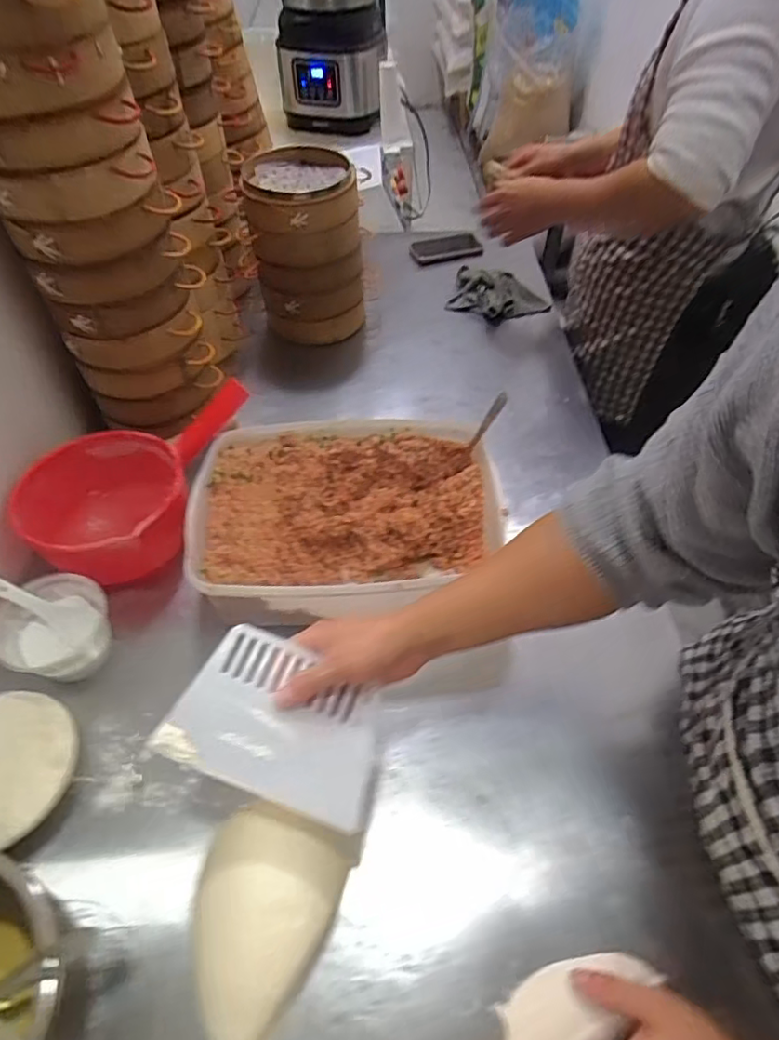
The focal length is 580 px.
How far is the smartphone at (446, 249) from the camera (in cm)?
128.0
